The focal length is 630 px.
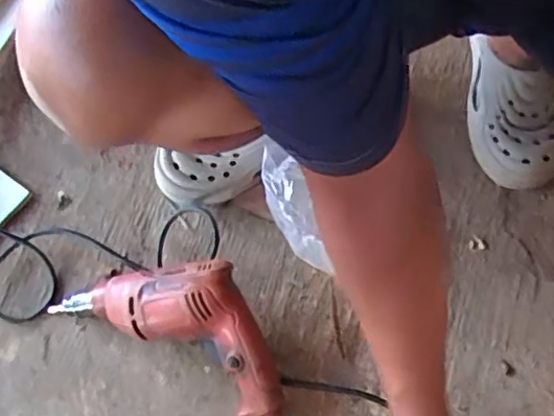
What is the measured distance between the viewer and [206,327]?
2.197ft

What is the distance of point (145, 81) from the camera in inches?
14.90

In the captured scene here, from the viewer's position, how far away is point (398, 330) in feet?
1.63

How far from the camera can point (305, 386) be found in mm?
699

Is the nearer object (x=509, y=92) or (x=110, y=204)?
(x=509, y=92)

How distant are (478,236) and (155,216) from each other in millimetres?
396

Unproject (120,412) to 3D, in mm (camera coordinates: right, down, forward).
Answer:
(-169, 222, 706)

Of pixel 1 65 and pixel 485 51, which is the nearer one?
pixel 485 51

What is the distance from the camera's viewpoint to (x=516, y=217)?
0.74m

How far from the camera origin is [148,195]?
809mm

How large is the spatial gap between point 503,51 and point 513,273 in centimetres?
25.6

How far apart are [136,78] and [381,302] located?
248 mm

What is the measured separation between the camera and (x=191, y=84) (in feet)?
1.30

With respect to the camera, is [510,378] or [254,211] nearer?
[510,378]

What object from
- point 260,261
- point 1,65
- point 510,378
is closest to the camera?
point 510,378

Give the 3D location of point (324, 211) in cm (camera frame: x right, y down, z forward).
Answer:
(3.8, 0.3, 49.2)

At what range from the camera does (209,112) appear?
0.42 metres

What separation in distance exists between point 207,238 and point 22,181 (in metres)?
0.26

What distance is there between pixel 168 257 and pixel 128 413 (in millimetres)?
177

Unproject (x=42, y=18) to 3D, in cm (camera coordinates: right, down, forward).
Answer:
(-13.6, -11.0, 37.3)

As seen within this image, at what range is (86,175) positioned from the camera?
0.83 m

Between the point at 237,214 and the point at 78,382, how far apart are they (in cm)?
25.9

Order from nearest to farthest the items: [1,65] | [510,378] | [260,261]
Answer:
1. [510,378]
2. [260,261]
3. [1,65]
